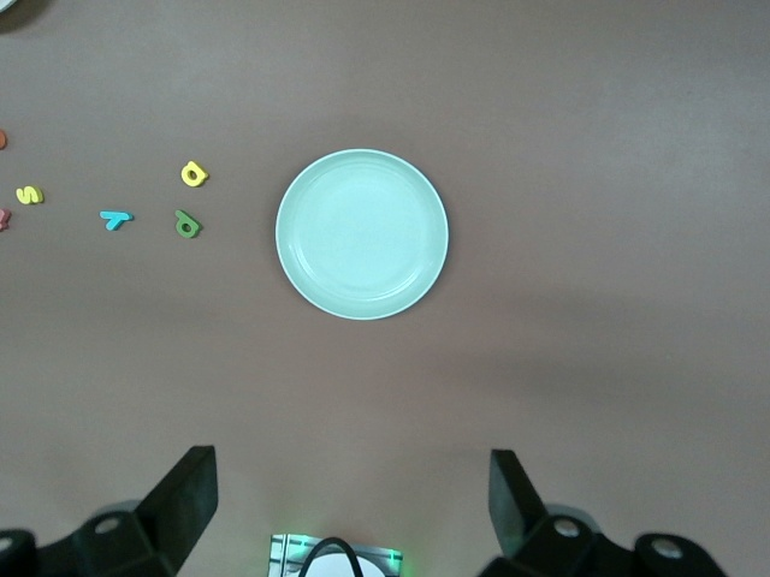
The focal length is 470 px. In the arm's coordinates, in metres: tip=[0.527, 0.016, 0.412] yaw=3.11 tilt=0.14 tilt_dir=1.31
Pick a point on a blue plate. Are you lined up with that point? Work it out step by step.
Blue plate: pixel (362, 228)
Going straight down, the gripper lands at: (385, 256)
Offset right in the picture ≈ -0.027 m
Offset up in the picture ≈ 0.033 m
Picture right, in the arm's axes = (cos(yaw), sin(yaw)) = (cos(3.11), sin(3.11)) = (-1.000, 0.032)
Picture up, in the arm's axes = (-sin(yaw), cos(yaw)) = (-0.032, -1.000)
Move = offset right × picture right + offset up × picture up = -0.027 × (-1.000, 0.032) + 0.033 × (-0.032, -1.000) = (0.026, -0.034) m
Target = tip + move = (0.527, 0.016) + (0.026, -0.034) = (0.553, -0.018) m
Length of the move = √(0.026² + (-0.034)²) = 0.043 m
Lined up (within 0.02 m)? 0.043 ≥ 0.02, so no
